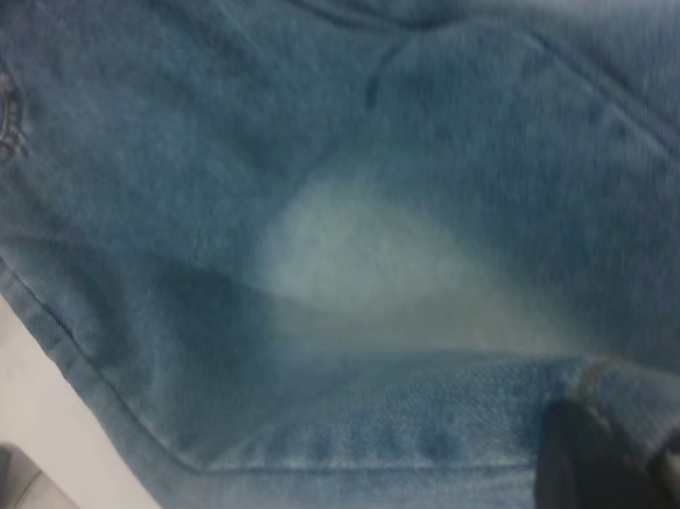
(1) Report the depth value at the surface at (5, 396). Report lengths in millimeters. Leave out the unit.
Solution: 474
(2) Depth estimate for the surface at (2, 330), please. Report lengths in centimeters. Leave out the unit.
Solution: 48.5
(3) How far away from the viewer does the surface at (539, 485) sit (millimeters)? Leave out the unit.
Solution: 124
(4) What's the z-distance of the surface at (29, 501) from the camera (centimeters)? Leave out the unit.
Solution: 107.0
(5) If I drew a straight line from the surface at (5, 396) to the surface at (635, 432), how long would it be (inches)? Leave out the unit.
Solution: 17.8
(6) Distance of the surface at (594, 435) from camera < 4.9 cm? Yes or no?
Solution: no
